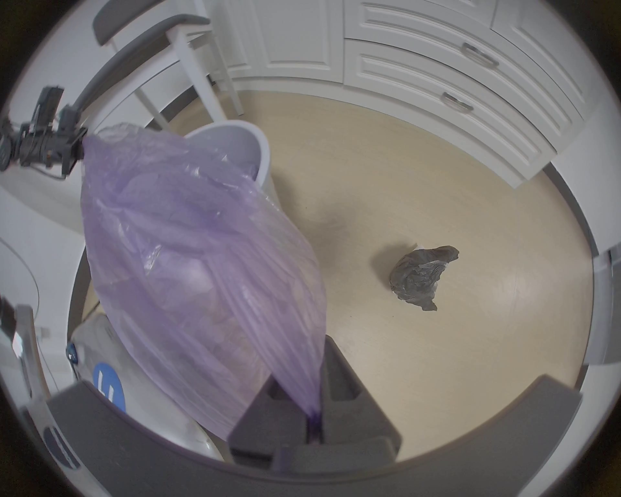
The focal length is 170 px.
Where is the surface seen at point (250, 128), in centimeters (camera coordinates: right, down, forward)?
(-7.8, -15.5, 18.0)

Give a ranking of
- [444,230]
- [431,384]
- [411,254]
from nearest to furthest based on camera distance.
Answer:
1. [411,254]
2. [431,384]
3. [444,230]

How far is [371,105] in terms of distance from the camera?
0.51 m

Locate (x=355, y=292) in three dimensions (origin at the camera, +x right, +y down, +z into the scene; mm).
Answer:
(94, 93, 344)

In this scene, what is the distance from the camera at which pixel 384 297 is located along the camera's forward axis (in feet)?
1.10

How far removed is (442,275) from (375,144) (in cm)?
42.8

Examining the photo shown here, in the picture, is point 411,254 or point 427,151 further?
point 427,151

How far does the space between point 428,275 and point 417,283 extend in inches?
0.74

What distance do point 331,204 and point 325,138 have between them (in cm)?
26.0

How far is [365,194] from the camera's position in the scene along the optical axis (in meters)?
0.41

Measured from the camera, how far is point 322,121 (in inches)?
20.19

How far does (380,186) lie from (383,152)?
13.9cm

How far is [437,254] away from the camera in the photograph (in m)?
0.21

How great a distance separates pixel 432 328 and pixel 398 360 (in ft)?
0.34

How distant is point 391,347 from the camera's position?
0.30 meters

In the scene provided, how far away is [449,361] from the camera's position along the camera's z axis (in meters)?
0.27

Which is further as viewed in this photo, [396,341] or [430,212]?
[430,212]

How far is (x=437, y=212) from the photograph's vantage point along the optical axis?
38.0 cm

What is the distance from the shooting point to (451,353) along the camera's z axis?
279 millimetres

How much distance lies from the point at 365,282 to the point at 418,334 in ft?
0.56

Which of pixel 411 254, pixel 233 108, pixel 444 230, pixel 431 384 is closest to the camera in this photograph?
pixel 411 254

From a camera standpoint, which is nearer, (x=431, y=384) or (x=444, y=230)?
(x=431, y=384)

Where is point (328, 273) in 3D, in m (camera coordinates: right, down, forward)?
(0.039, 0.053, 0.360)
